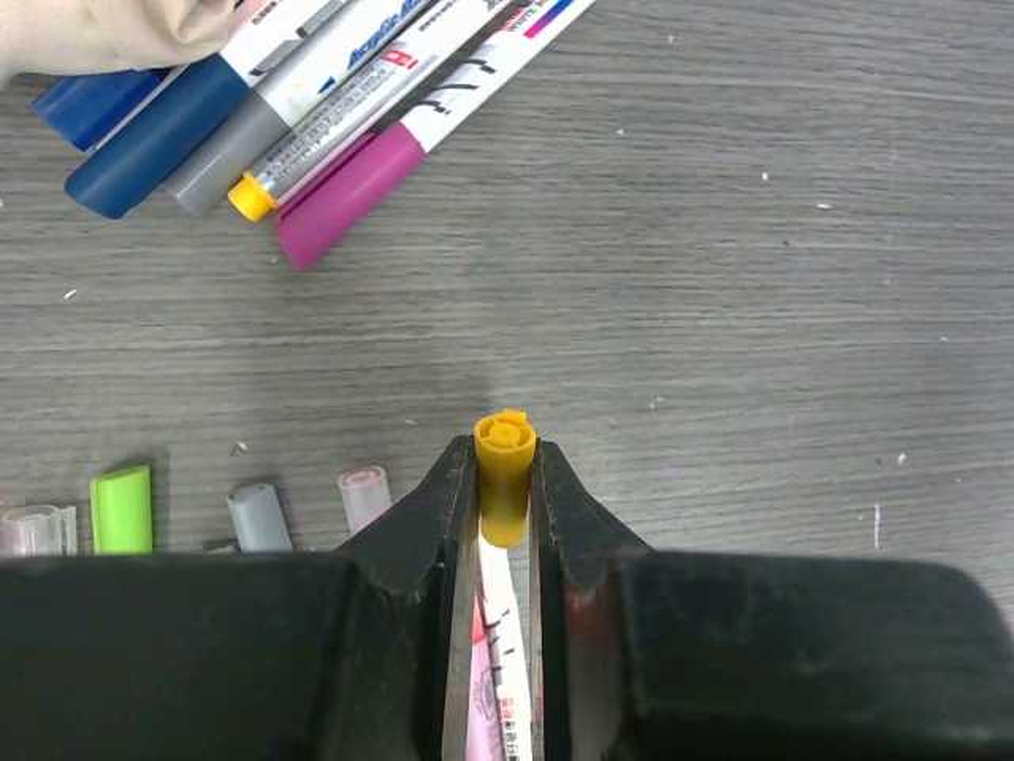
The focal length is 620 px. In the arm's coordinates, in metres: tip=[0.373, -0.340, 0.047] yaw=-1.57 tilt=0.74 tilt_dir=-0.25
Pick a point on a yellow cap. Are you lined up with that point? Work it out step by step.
Yellow cap: pixel (504, 436)
Going straight down, the gripper lands at: (476, 426)
Gap right in the image ≈ -0.004 m
Gap up in the image ≈ 0.011 m
Image right, in the arm's axes = (cos(yaw), sin(yaw)) = (cos(-1.57), sin(-1.57)) = (0.001, -1.000)
Image up, in the arm's axes = (-sin(yaw), cos(yaw)) = (1.000, 0.001)
Move = gap right * image right + gap up * image up = -0.004 * (0.001, -1.000) + 0.011 * (1.000, 0.001) = (0.011, 0.004) m
Goal = tip + move = (0.373, -0.340) + (0.011, 0.004) = (0.384, -0.336) m
Distance to move = sqrt(0.011^2 + 0.004^2) = 0.012 m
Lined up (within 0.02 m)? 0.012 < 0.02, so yes
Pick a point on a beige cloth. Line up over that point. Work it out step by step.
Beige cloth: pixel (48, 35)
Going straight down, the gripper lands at: (476, 426)
Gap right in the image ≈ -0.083 m
Gap up in the image ≈ 0.083 m
Image right, in the arm's axes = (cos(yaw), sin(yaw)) = (cos(-1.57), sin(-1.57)) = (0.001, -1.000)
Image up, in the arm's axes = (-sin(yaw), cos(yaw)) = (1.000, 0.001)
Move = gap right * image right + gap up * image up = -0.083 * (0.001, -1.000) + 0.083 * (1.000, 0.001) = (0.083, 0.083) m
Goal = tip + move = (0.373, -0.340) + (0.083, 0.083) = (0.456, -0.257) m
Distance to move = sqrt(0.083^2 + 0.083^2) = 0.117 m
Lined up before the move (within 0.02 m)? 0.117 >= 0.02, so no
